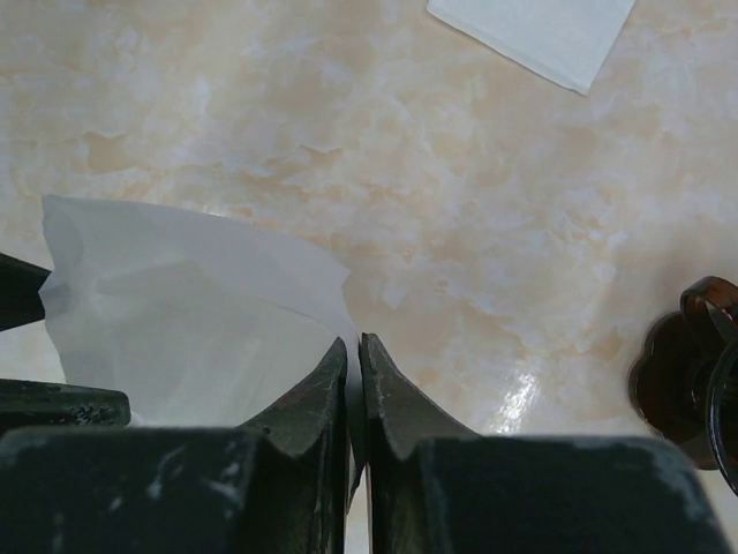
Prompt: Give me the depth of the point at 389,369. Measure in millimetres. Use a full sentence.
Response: The distance between the lens and the point at 389,369 is 108 millimetres.

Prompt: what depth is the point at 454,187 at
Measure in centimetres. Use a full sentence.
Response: The point at 454,187 sits 28.6 centimetres from the camera.

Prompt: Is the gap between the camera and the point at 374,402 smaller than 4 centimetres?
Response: No.

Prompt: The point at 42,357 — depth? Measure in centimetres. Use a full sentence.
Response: The estimated depth of the point at 42,357 from the camera is 30.2 centimetres.

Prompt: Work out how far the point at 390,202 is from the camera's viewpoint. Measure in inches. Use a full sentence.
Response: In camera coordinates, the point at 390,202 has a depth of 11.4 inches.

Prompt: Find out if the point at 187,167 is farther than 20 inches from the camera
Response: No.

